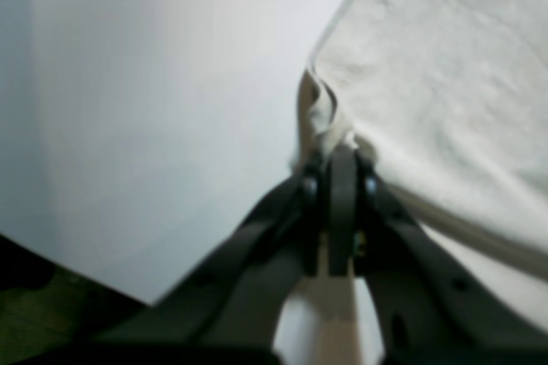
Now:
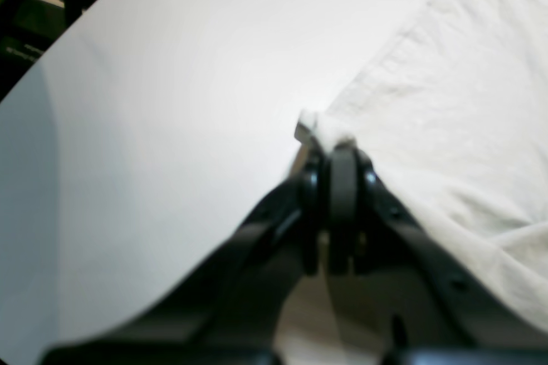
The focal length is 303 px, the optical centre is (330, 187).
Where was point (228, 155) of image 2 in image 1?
out of view
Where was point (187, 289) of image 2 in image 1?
on the gripper
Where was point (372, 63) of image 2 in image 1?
out of view
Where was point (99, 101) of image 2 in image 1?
out of view
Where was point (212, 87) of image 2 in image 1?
out of view
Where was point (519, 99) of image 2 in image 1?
out of view
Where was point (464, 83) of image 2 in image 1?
out of view
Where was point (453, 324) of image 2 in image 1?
on the gripper
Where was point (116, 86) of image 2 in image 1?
out of view
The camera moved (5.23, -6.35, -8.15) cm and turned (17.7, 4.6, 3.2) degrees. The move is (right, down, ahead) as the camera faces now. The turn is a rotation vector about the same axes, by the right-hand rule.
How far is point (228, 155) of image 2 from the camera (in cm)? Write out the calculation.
Same point in image 1: out of view, so can't triangulate
Depth by eye ≈ 25.1 cm
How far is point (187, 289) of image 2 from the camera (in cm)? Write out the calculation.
Same point in image 1: it moves with the camera, so can't triangulate
Depth by eye ≈ 6.0 cm
